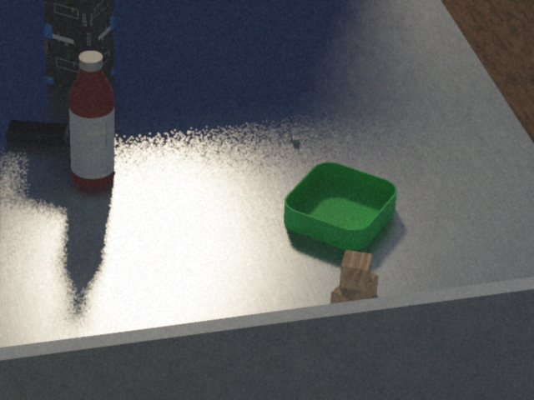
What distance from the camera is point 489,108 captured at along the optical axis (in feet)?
8.623

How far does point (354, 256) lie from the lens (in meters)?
2.235

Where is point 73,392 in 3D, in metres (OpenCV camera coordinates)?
(-0.205, 0.204, 1.936)

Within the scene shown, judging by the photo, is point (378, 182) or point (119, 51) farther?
point (119, 51)

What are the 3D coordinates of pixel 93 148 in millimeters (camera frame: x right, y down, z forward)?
(-227, -67, 2396)

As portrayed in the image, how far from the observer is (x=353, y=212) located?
2.407 meters

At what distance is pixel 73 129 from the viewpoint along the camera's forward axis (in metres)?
2.393

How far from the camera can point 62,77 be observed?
8.589 feet

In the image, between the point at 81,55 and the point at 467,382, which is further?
the point at 81,55

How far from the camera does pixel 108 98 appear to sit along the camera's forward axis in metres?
2.368

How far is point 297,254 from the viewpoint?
2.336 m

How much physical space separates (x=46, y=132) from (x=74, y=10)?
0.583 ft

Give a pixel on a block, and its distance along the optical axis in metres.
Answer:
(37, 132), 2.501 metres

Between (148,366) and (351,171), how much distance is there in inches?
23.37

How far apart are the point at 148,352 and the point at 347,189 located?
595 mm

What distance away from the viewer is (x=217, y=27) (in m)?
2.780

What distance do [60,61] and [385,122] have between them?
1.538 ft

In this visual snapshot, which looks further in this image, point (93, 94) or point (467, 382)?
point (93, 94)

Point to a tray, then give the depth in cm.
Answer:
(340, 205), 242.0 cm
